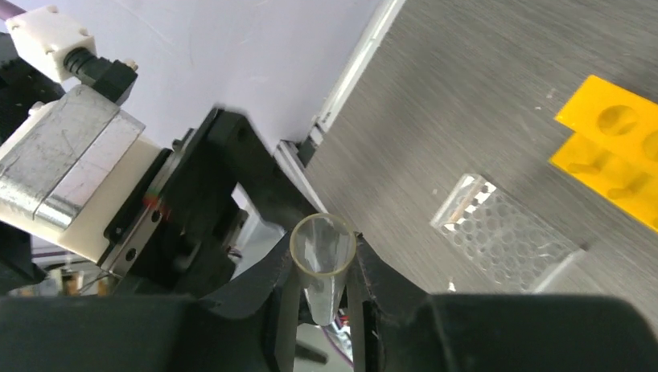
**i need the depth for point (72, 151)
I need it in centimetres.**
Approximately 13.1 cm.

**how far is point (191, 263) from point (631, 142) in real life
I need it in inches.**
Approximately 11.7 in.

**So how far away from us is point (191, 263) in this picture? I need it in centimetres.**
Approximately 18.4 cm.

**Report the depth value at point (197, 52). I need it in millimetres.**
Approximately 491 mm.

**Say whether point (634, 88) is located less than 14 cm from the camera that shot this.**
No.

